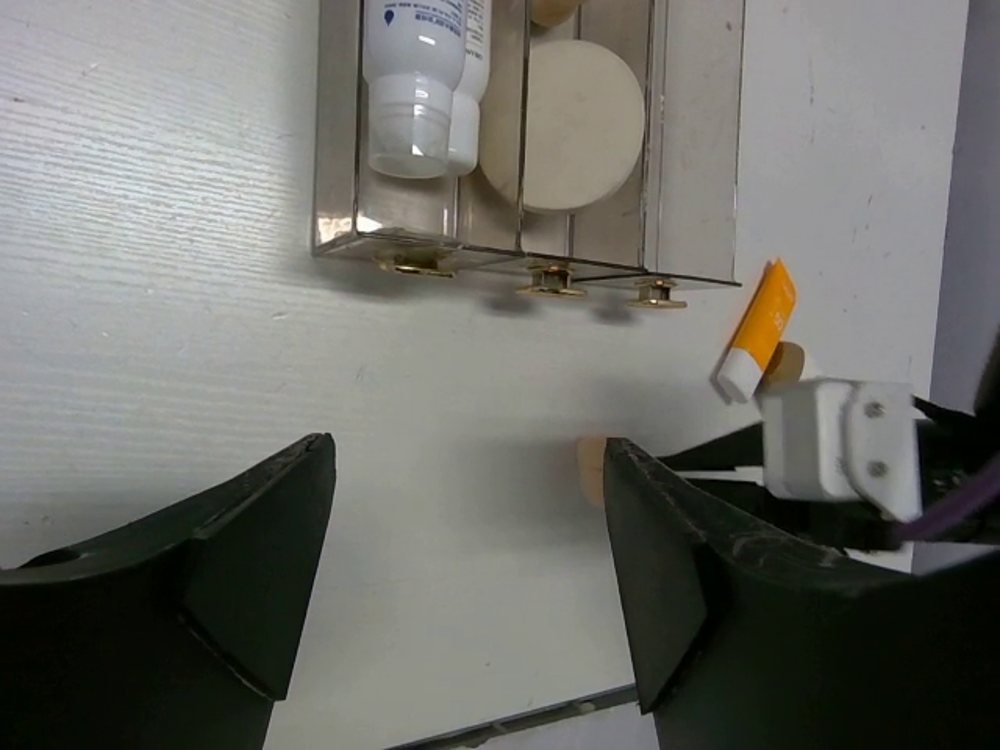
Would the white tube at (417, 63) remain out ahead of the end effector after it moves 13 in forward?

no

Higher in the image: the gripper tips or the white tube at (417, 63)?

the white tube at (417, 63)

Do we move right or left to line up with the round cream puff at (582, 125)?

right

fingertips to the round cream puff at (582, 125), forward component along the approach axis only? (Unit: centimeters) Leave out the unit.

21.9

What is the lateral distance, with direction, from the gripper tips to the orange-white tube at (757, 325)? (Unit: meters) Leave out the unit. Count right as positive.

0.205

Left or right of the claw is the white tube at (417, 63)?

left

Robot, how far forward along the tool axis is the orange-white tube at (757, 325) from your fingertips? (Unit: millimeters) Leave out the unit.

242

